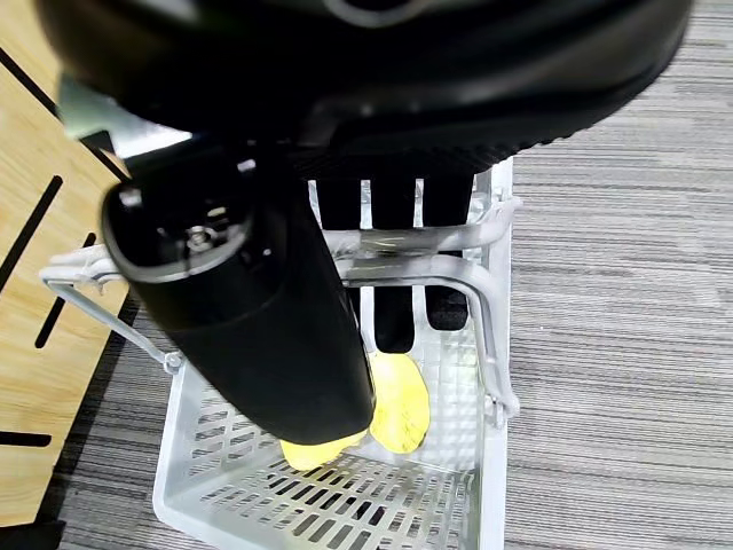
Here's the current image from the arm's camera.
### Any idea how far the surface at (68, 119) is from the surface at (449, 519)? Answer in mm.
355 millimeters

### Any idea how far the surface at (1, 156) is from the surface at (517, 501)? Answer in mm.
860 millimeters

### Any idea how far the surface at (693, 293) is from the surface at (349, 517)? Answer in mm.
709 millimeters

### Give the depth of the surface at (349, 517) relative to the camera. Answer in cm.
29.6 centimeters

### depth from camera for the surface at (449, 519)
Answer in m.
0.299 meters

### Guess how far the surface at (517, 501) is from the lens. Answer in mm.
508 millimeters

